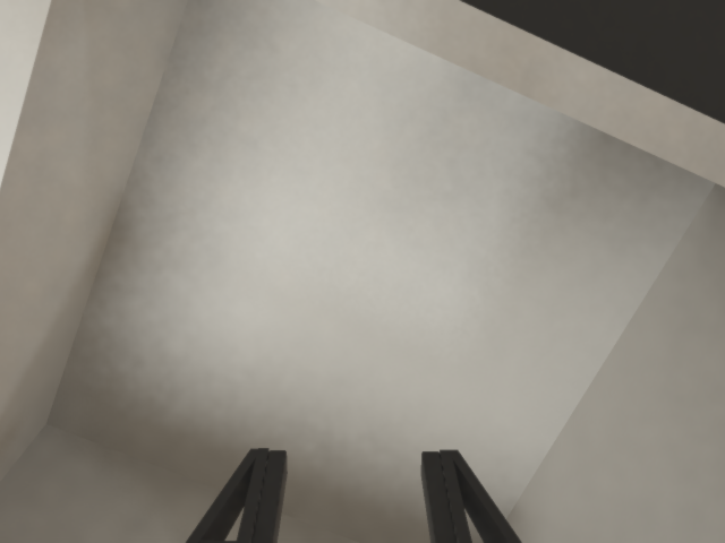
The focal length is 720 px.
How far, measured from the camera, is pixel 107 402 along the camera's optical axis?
16.4 centimetres

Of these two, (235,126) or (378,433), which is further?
(378,433)

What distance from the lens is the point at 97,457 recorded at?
164 millimetres

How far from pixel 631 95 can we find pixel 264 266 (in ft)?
0.30

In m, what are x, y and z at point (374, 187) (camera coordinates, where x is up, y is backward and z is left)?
(0.017, -0.147, -0.002)

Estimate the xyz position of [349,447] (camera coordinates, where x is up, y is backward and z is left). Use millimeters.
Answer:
(-41, -168, 3)

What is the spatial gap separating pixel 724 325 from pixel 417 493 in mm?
80

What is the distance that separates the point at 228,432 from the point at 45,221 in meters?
0.08

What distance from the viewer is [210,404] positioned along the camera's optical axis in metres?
0.16

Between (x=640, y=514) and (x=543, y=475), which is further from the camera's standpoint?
(x=543, y=475)

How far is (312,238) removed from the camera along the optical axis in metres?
0.15

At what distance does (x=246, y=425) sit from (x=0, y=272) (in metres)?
0.08

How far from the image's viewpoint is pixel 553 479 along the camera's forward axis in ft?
0.53

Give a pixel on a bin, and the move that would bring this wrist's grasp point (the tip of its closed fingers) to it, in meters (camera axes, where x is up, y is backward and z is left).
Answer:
(348, 286), offset (0.023, -0.055, 0.002)

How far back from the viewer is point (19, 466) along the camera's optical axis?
15.1 cm

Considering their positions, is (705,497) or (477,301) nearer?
(705,497)

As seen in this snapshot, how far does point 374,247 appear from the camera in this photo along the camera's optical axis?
0.15 metres

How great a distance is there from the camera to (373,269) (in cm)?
15.3
